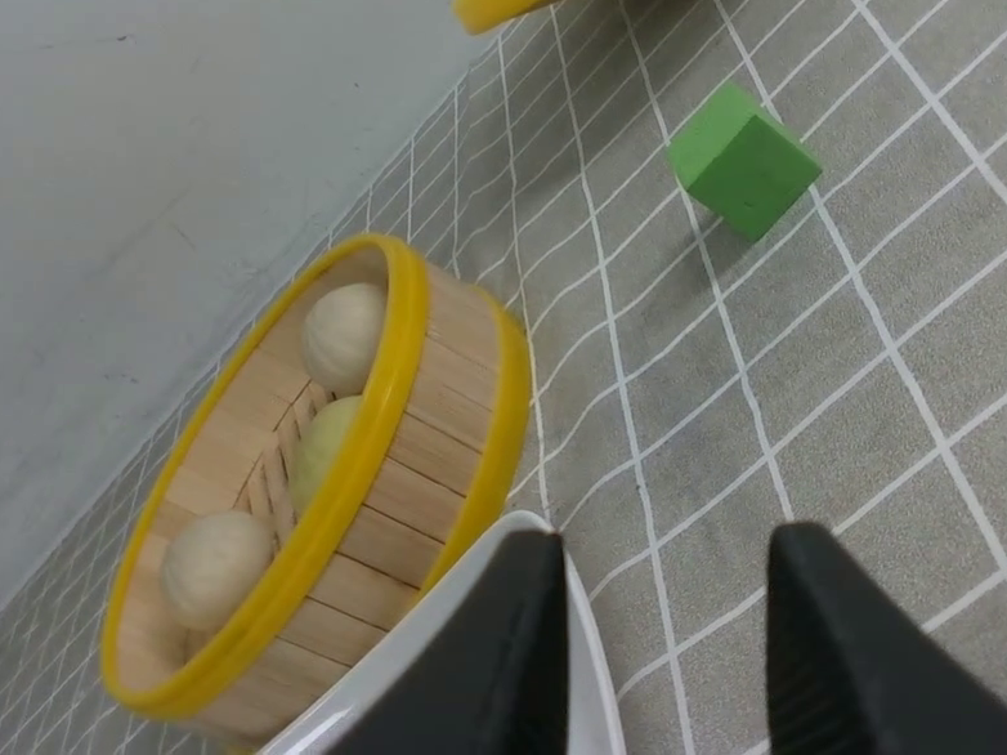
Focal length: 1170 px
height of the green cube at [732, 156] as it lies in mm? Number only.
33

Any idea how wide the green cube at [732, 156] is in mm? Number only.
47

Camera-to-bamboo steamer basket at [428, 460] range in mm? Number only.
429

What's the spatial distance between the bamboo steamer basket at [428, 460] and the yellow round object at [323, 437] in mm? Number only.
44

